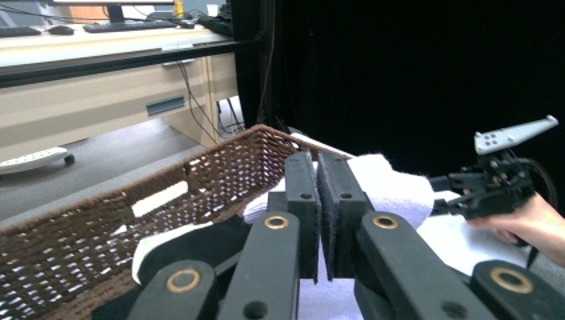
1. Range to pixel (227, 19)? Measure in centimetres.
153.4 cm.
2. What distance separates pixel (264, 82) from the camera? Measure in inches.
63.1 in.
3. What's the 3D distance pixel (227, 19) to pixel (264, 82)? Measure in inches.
14.9 in.
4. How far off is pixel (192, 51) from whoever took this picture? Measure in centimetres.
131.7 cm.
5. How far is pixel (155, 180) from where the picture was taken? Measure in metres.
0.369 m.
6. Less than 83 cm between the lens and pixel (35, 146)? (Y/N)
N.
